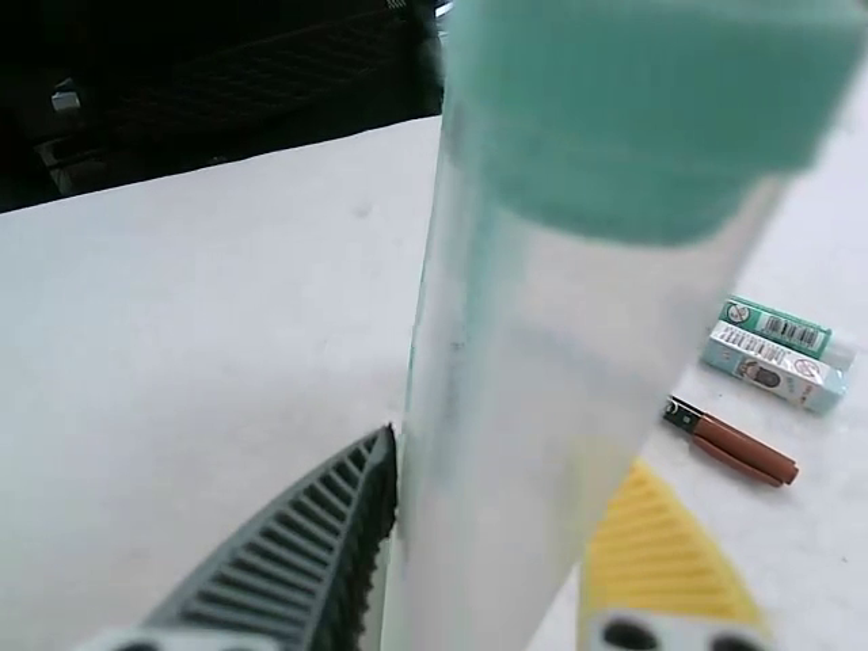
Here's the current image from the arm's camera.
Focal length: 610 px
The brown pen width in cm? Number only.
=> 1.4
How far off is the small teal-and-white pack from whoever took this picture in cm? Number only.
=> 27.8
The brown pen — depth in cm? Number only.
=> 25.1
